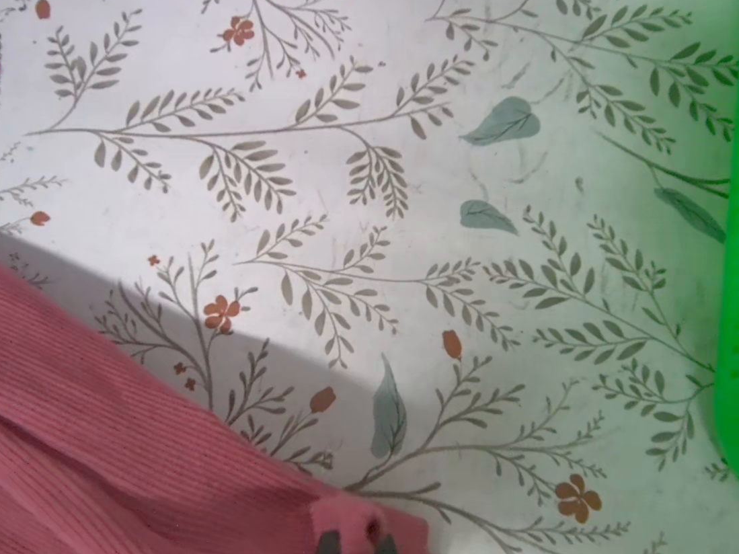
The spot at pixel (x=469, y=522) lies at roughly 5.9 in from the camera.
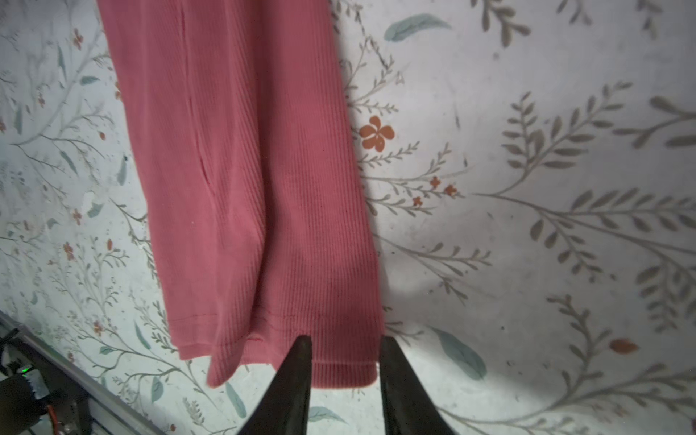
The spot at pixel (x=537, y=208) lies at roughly 3.4 in from the camera.
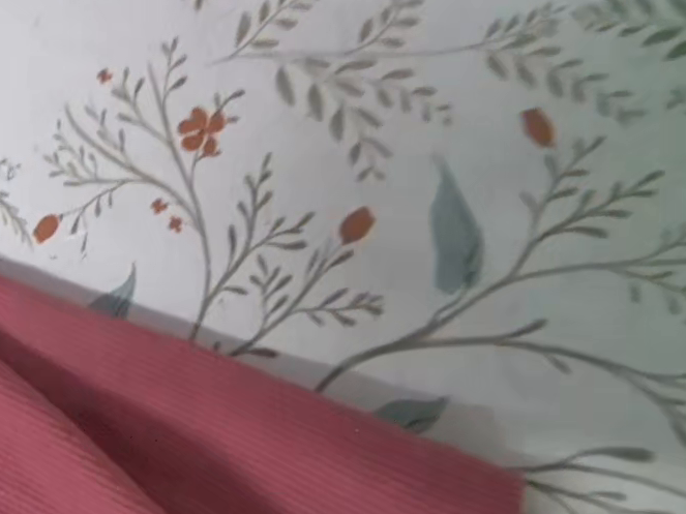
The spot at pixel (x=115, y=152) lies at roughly 7.4 in from the camera.
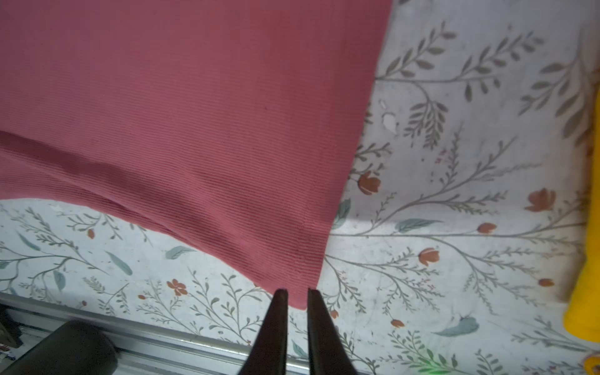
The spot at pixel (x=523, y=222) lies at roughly 4.3 in from the camera.
